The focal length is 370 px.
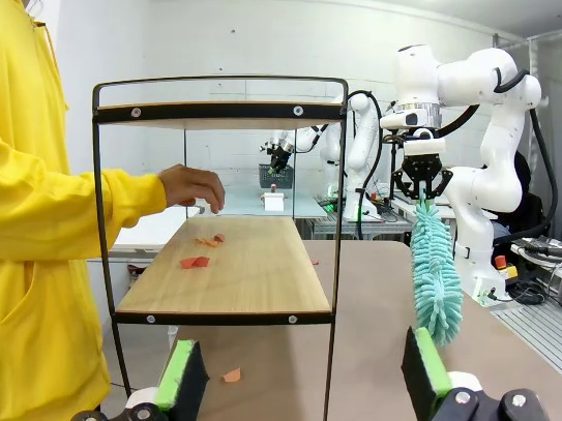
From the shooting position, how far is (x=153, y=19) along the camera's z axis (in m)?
3.282

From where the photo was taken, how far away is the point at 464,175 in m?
0.962

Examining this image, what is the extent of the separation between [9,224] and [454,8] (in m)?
4.120

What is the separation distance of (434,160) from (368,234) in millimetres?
1438

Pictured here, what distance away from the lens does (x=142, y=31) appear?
10.023ft

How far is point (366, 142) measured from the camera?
200.6 cm

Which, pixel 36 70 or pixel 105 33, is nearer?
pixel 36 70

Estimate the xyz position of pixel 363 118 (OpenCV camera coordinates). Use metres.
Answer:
(0.453, -0.513, 1.990)

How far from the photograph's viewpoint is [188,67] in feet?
11.174

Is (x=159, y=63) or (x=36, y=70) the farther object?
(x=159, y=63)

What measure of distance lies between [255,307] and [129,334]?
6.879 ft

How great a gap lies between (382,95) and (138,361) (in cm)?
326.7

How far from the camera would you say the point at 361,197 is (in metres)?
2.068

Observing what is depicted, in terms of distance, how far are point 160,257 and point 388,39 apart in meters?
3.829

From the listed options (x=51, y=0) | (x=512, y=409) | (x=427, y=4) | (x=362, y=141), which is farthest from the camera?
(x=427, y=4)

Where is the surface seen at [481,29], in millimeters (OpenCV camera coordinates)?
(2291, -2141, 3553)

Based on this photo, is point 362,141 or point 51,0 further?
point 362,141

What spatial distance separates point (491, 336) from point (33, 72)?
0.816 metres

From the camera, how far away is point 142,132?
3.334m

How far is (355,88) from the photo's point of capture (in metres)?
3.612

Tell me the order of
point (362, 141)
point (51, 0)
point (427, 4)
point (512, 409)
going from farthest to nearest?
point (427, 4)
point (362, 141)
point (51, 0)
point (512, 409)

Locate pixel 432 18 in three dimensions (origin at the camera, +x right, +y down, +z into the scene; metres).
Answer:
(1.647, -2.156, 3.541)

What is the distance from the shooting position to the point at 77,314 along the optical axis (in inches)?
17.98
